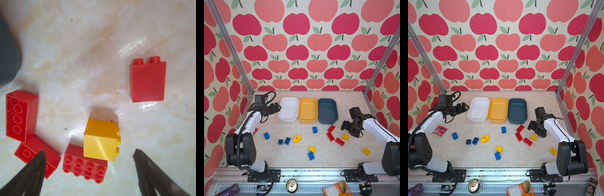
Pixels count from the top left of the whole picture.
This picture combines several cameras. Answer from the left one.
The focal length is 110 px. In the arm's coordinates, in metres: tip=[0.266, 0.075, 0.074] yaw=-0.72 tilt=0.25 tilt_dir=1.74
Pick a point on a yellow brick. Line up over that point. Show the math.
Yellow brick: at (100, 140)
Where the gripper would land: (95, 128)
Gap right in the picture ~ 0.007 m
Gap up in the picture ~ -0.008 m
Picture right, in the arm's axes = (cos(yaw), sin(yaw)) = (cos(-0.72), sin(-0.72)) = (0.752, -0.659)
Picture up, in the arm's axes = (-sin(yaw), cos(yaw)) = (0.659, 0.752)
Move = gap right * picture right + gap up * picture up = 0.007 * (0.752, -0.659) + (-0.008) * (0.659, 0.752) = (0.000, -0.011) m
New position = tip + move = (0.266, 0.075) + (0.000, -0.011) = (0.266, 0.064) m
Distance to move = sqrt(0.000**2 + (-0.011)**2) = 0.011 m
Lined up before moving (within 0.02 m)? 0.011 < 0.02, so yes
